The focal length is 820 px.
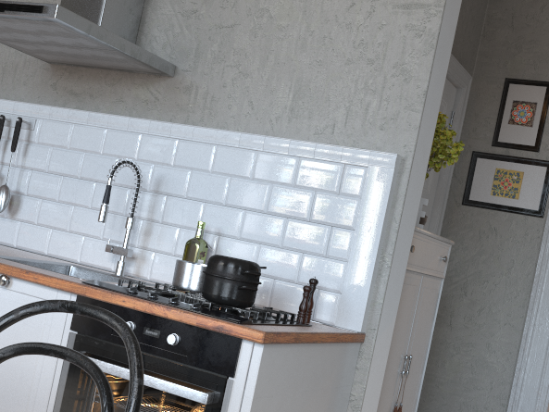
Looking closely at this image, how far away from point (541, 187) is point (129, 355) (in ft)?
12.2

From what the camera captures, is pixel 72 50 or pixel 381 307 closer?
pixel 381 307

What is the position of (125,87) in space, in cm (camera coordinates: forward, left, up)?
(365, 65, 52)

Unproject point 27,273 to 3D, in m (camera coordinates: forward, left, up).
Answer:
(2.73, 0.81, -0.22)

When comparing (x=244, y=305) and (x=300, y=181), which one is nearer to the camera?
(x=244, y=305)

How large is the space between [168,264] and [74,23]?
3.28 feet

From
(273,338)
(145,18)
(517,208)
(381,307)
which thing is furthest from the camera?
(517,208)

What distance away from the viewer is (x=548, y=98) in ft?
15.5

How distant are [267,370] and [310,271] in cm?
75

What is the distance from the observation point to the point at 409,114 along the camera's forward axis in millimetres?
3011

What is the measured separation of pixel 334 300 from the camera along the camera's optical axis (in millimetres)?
2999

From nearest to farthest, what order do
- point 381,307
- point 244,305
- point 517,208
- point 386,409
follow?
point 244,305 < point 381,307 < point 386,409 < point 517,208

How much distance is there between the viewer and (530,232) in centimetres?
467

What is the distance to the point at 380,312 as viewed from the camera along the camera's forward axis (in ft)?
9.69

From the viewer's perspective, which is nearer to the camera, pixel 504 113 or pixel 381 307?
pixel 381 307

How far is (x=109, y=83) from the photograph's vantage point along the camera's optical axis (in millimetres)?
3698

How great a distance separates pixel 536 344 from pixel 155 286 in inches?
101

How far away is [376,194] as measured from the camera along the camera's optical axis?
2985 mm

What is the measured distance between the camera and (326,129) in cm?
316

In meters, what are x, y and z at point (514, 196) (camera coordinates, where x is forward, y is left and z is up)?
(4.74, -1.40, 0.05)

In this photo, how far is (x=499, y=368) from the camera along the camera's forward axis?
15.2 ft

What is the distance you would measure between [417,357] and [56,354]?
2.36 meters

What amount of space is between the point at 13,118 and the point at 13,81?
0.21 meters
